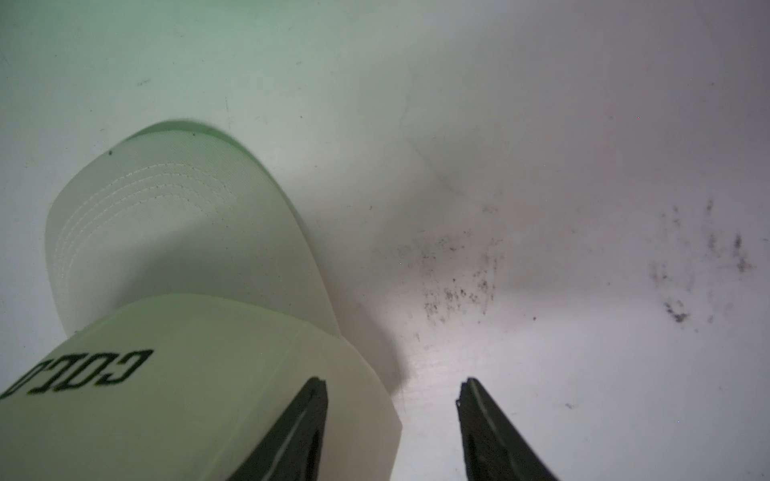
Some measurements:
Lining up the fingers on the brim seen at (x=172, y=217) means moving them 0.123 metres to the left and 0.030 metres up.
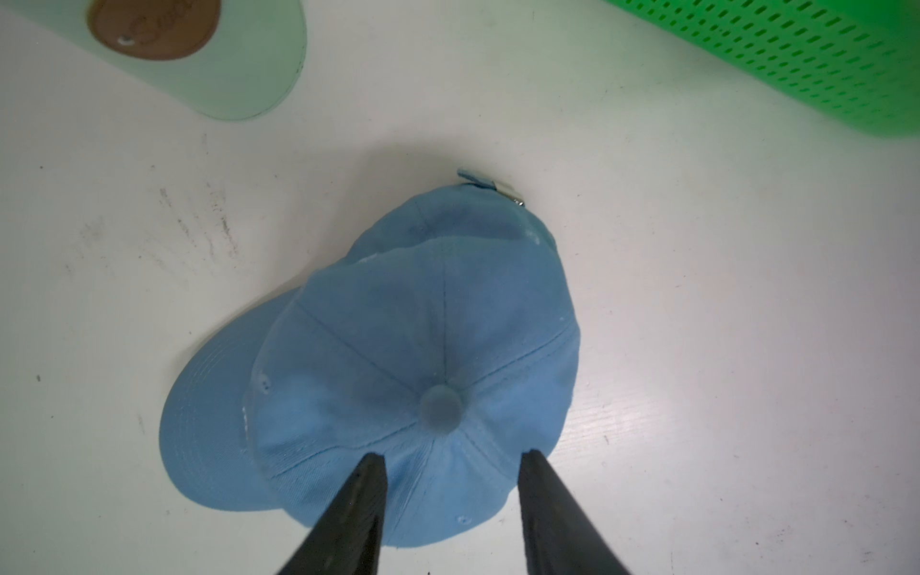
Lining up the fingers on the cap seen at (x=413, y=360) means moving them 0.015 metres to the left and 0.012 metres up.
